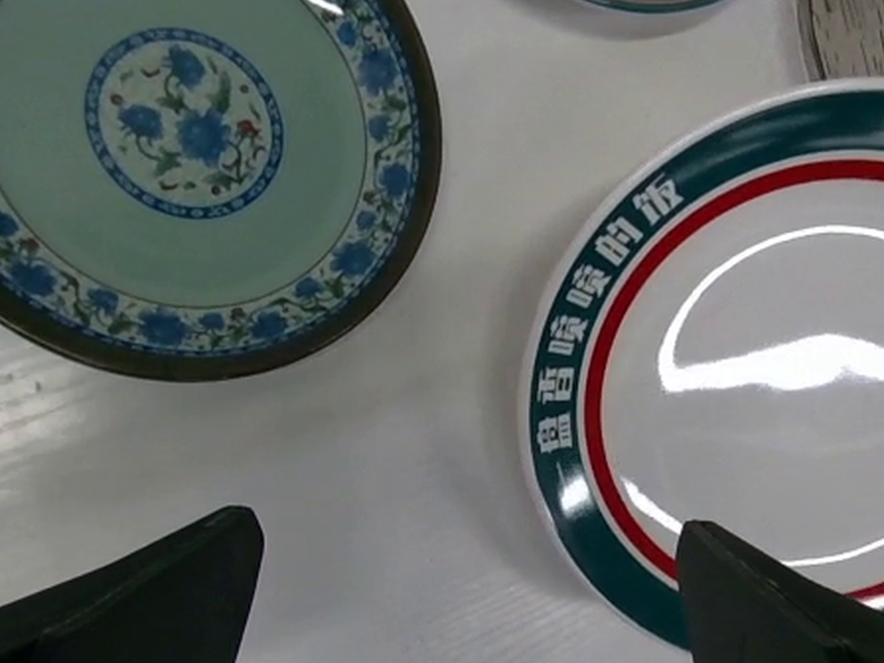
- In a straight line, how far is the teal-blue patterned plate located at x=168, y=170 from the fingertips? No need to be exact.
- Around 0.15 metres, I'd say.
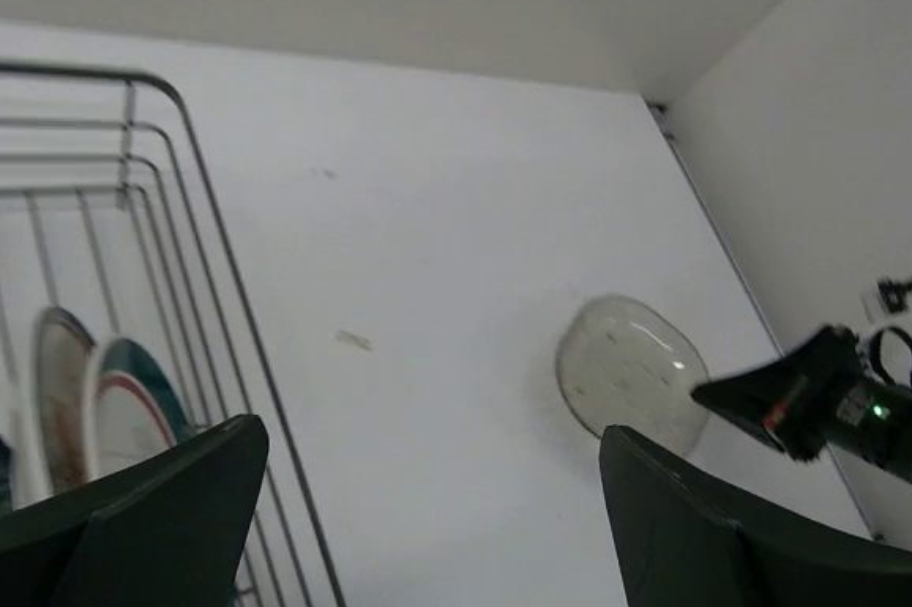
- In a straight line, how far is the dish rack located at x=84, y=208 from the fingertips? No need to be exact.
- Around 0.42 metres, I'd say.
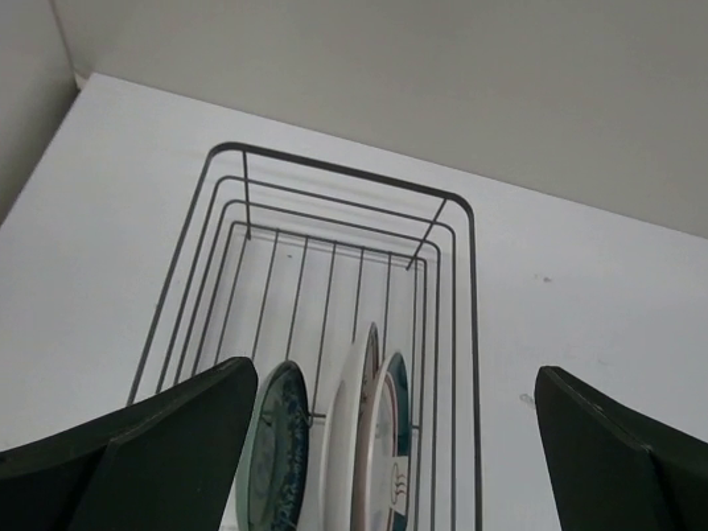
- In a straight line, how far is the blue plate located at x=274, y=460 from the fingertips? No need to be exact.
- Around 0.28 metres, I'd say.
